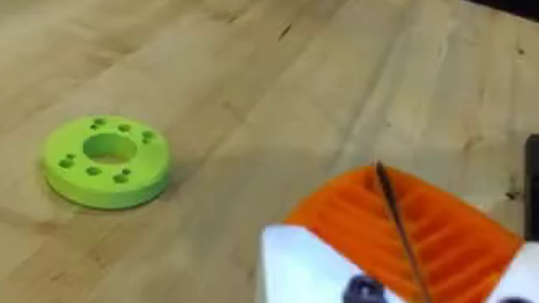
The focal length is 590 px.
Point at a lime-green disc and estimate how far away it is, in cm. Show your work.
Position in the image: (106, 153)
Endpoints: (43, 162), (168, 162)
Span in pixels = 168 - 43 = 125 px
Actual span ~ 8.4 cm
Depth = focal length * actual span / span in pixels = 590 * 8.4 / 125 = 39.6 cm
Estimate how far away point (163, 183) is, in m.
0.42
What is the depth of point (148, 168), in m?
0.41
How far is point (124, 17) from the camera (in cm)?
64.7
